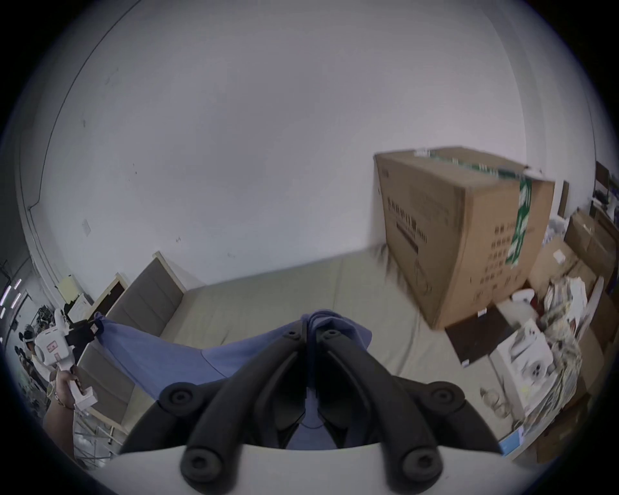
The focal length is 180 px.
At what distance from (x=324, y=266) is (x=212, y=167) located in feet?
2.62

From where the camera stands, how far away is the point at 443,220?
0.37 metres

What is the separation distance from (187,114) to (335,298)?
1.19m

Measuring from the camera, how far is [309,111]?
0.68m

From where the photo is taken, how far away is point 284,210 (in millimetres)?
931

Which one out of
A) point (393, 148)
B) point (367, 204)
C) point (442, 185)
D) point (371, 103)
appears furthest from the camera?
point (367, 204)

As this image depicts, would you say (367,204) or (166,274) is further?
(166,274)

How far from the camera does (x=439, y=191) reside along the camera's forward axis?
360 mm

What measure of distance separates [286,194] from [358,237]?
18.10 inches

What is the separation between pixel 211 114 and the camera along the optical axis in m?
0.65

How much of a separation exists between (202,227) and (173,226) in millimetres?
238

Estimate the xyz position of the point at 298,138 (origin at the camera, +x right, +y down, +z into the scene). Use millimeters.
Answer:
(-51, -502, 743)

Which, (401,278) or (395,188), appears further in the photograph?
(401,278)

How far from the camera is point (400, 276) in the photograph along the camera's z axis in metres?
0.77

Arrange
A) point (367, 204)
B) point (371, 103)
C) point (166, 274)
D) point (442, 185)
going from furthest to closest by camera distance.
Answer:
point (166, 274) → point (367, 204) → point (371, 103) → point (442, 185)

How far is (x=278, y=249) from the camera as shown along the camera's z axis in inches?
41.47

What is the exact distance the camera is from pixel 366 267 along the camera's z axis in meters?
0.89

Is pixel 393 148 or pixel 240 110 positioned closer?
pixel 240 110

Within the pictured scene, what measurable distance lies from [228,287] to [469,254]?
1.21 m

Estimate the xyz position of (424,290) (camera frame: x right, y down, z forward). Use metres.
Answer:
(0.416, 0.155, 0.566)

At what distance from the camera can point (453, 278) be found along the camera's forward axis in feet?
1.24

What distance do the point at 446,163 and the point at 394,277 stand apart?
53.3 centimetres

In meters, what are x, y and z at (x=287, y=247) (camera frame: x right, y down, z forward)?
(-0.127, -0.001, 1.045)
